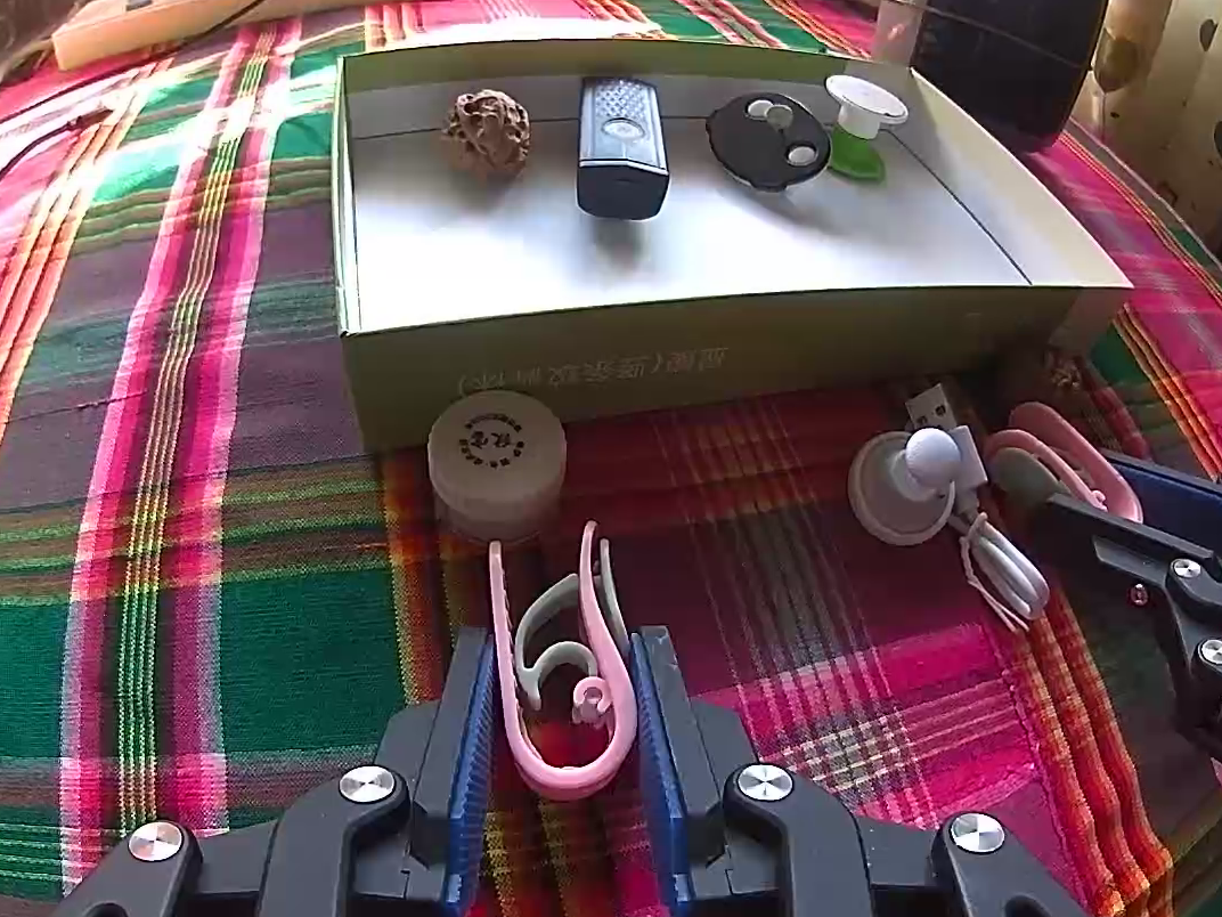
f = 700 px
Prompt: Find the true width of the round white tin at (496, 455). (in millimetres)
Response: 26 millimetres

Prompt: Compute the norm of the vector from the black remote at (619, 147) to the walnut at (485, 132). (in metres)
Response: 0.041 metres

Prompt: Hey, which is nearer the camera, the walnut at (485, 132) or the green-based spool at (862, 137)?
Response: the walnut

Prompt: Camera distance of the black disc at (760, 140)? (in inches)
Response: 8.6 inches

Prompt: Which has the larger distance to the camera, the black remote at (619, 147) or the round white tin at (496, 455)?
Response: the black remote

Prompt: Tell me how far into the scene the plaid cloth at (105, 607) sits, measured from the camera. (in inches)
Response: 5.0 inches

